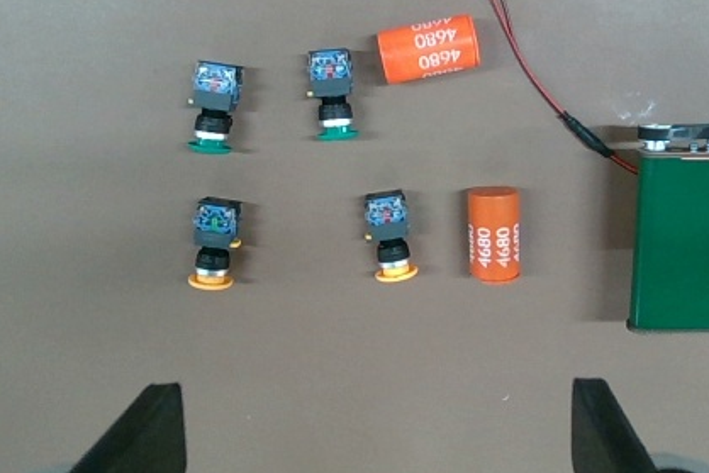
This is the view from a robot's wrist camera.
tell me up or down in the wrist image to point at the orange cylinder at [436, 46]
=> Direction: up.
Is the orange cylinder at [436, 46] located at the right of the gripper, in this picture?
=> Yep
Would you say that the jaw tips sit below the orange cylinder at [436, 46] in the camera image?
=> Yep.
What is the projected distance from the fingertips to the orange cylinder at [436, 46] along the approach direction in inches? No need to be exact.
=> About 15 inches.
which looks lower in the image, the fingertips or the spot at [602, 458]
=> In the image, the spot at [602, 458] appears lower than the fingertips.
